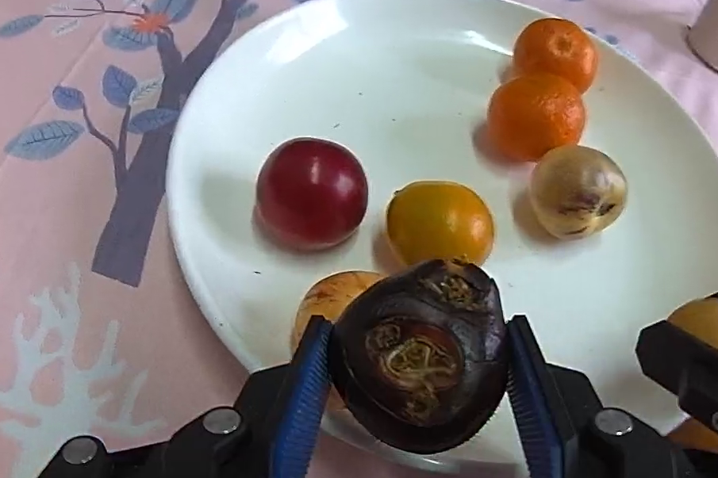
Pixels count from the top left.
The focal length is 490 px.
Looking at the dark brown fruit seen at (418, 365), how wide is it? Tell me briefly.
Looks like 41 mm.
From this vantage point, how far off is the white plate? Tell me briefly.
The camera is 250 mm from the white plate.
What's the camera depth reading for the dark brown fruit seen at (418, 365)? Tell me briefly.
The dark brown fruit seen at (418, 365) sits about 103 mm away.
